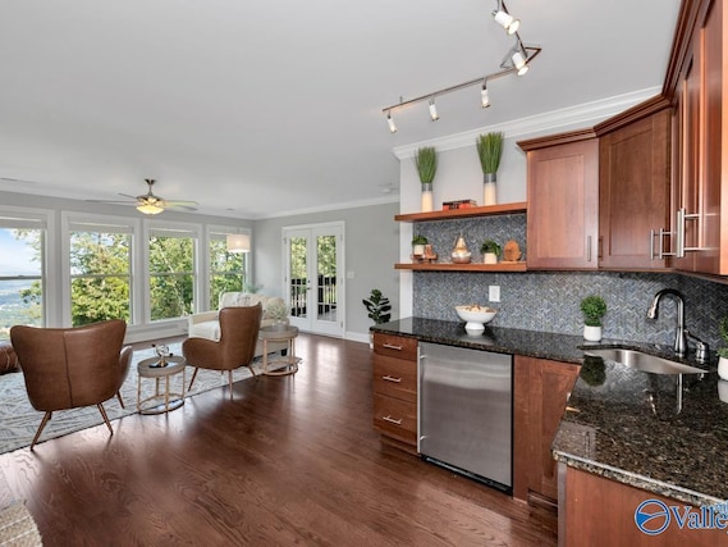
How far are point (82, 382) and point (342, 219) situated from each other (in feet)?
15.3

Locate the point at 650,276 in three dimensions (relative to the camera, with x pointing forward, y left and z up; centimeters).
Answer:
(228, -187, -2)

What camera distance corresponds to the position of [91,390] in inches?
109

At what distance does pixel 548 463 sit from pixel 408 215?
6.49 feet

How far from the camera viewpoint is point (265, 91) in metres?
2.27

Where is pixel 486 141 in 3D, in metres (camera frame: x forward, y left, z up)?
(2.70, -0.95, 1.03)

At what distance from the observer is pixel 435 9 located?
1542mm

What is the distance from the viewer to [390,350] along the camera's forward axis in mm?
2635

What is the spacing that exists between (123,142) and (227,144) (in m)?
0.95

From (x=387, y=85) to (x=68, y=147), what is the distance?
10.6 feet

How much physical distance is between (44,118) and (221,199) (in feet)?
10.8

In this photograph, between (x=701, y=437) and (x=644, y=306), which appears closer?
(x=701, y=437)

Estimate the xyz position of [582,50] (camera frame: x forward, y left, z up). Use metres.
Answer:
(1.86, -1.17, 1.19)

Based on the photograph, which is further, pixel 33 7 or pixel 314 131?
pixel 314 131

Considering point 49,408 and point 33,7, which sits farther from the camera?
point 49,408

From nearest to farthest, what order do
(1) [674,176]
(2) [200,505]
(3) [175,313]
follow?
(1) [674,176] → (2) [200,505] → (3) [175,313]

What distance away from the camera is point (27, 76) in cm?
205

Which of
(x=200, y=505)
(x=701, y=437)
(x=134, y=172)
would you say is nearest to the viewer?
(x=701, y=437)

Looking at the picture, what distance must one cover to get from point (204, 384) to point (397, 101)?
3.65 metres

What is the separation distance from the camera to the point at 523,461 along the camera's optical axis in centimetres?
207

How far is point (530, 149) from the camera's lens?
2.33 m

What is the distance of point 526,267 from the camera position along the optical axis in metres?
2.38

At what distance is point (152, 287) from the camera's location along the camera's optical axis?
21.0 feet
